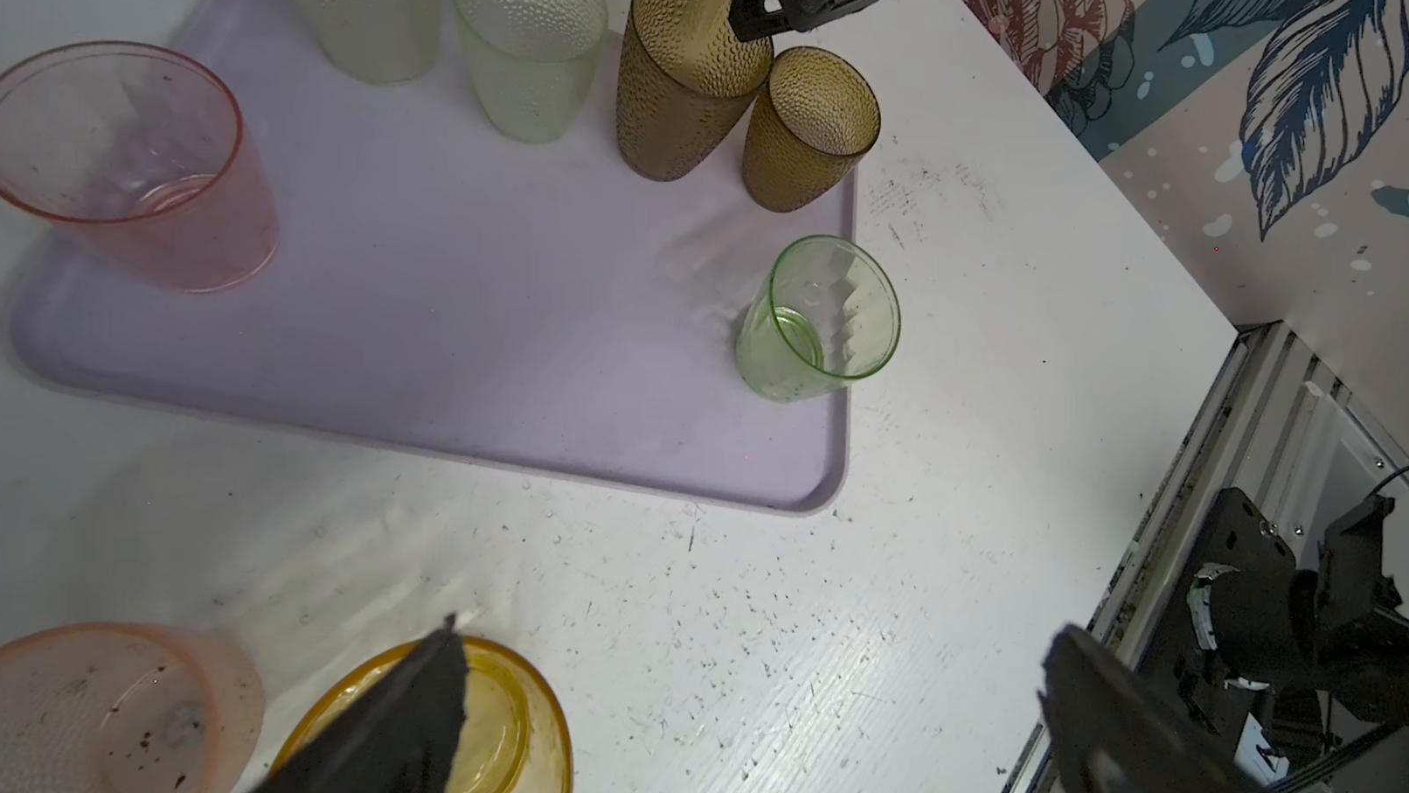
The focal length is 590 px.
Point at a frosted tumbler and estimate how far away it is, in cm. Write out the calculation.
Position in the image: (526, 1)
Edges: (462, 51), (605, 28)
Apparent size = sqrt((605 - 462)^2 + (51 - 28)^2) = 145 px
True size: about 7.4 cm
Depth = focal length * true size / apparent size = 590 * 7.4 / 145 = 30.1 cm
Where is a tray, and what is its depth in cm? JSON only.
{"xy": [497, 300], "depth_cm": 31.6}
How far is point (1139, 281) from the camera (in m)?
0.517
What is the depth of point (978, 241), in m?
0.464
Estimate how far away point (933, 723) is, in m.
0.321
